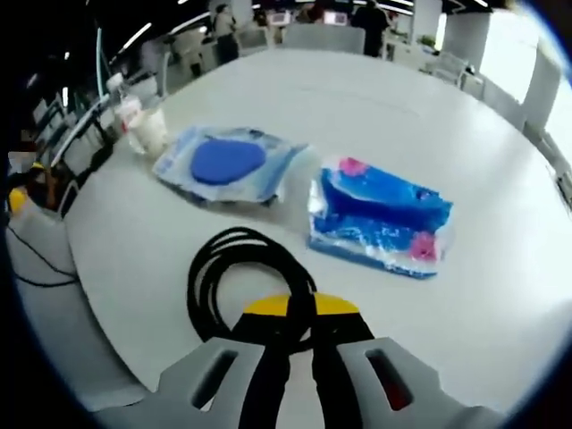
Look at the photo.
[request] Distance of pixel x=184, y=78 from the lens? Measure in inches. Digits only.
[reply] 112.0
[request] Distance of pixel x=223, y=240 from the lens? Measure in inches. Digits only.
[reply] 6.3
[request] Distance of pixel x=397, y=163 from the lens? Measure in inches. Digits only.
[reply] 8.5
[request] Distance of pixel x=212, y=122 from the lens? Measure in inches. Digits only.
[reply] 11.7
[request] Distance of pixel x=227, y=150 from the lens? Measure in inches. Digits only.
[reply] 8.9
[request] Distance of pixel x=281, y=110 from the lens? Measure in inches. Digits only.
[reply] 11.7
